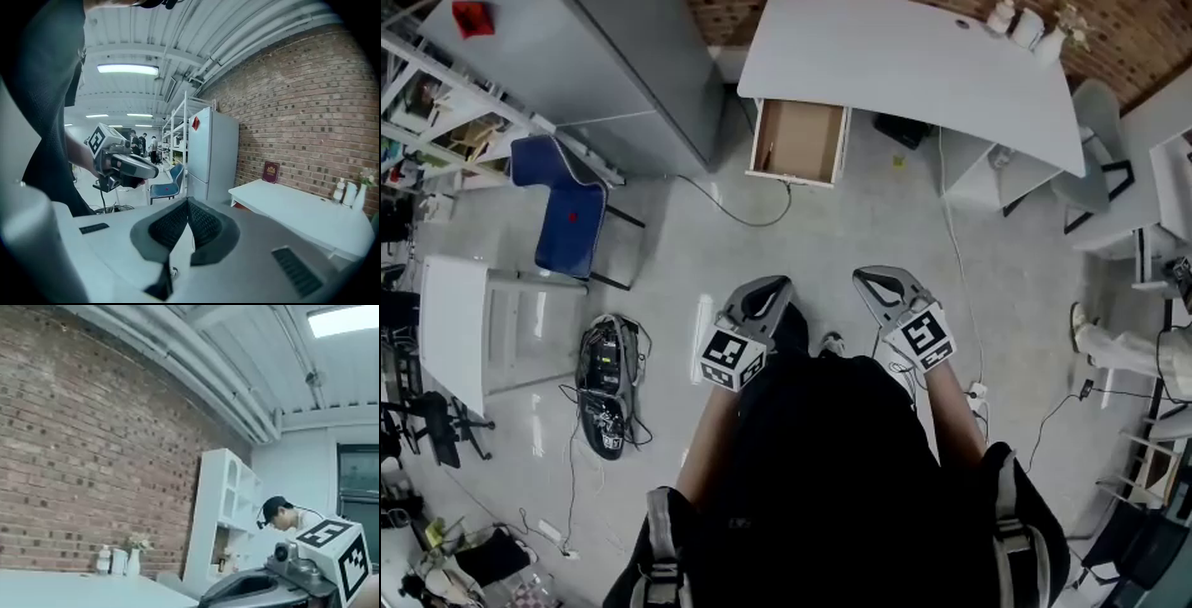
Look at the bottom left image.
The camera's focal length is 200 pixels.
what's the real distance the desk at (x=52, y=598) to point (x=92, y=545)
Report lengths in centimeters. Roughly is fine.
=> Approx. 56 centimeters.
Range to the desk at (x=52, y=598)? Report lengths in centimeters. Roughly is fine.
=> Approx. 54 centimeters.
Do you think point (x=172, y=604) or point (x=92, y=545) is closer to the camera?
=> Point (x=172, y=604).
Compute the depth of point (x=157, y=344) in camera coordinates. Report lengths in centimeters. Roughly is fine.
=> Approx. 170 centimeters.
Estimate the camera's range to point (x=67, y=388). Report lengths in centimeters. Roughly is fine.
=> Approx. 118 centimeters.
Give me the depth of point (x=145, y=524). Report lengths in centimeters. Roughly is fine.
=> Approx. 147 centimeters.
